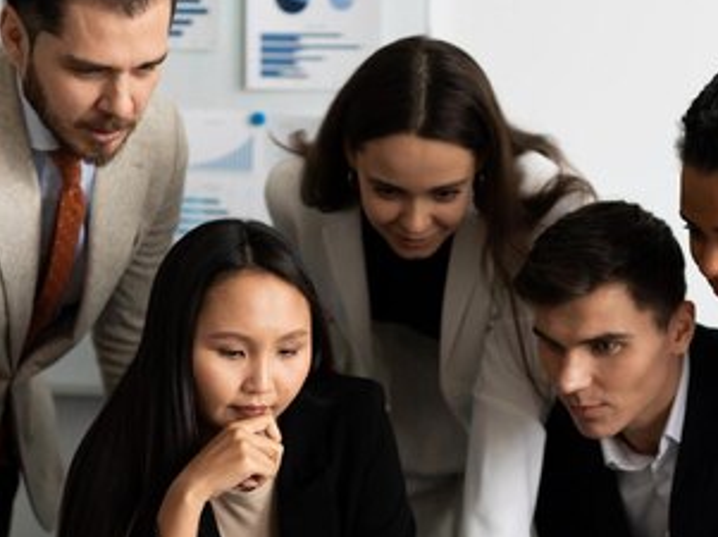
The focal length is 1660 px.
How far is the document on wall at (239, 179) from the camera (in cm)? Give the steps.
Edge pixels: (182, 119), (318, 119)
True span ≈ 24.7 cm
Span in pixels = 318 − 182 = 136 px
Distance from the camera = focal length × true span / span in pixels = 1660 × 24.7 / 136 = 301.5 cm
